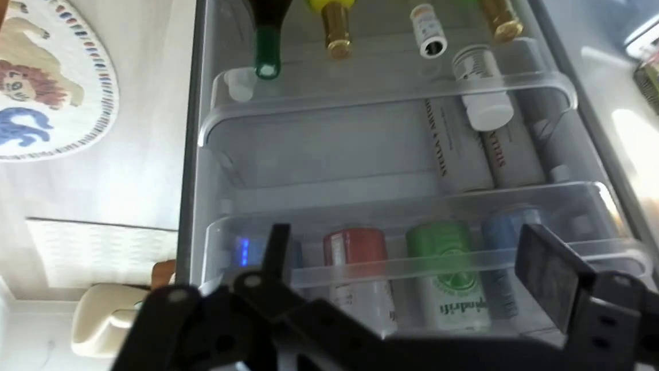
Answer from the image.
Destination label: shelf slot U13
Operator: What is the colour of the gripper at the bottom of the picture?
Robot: The gripper is black.
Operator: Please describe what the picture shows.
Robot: The picture shows a black gripper in front of clear refrigerator door shelves holding cans, bottles and cartons, with a pale floor and a round patterned mat to the left.
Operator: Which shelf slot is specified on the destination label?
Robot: Shelf slot U13
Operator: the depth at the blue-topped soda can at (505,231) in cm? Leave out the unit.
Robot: 43.4
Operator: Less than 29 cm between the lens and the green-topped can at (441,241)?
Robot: nope
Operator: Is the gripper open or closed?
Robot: The gripper is open.
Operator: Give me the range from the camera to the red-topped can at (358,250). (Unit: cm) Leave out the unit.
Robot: 41.5
